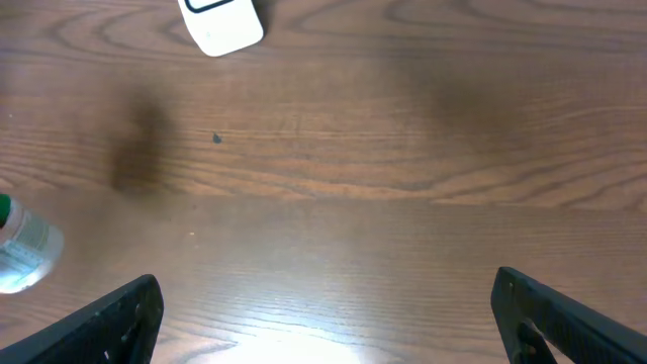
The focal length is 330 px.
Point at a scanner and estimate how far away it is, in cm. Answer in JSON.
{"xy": [223, 23], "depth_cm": 41.5}
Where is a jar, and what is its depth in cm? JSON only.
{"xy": [20, 248], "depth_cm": 27.0}
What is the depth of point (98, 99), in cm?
48.2
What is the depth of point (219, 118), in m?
0.449
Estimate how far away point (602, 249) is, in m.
0.357
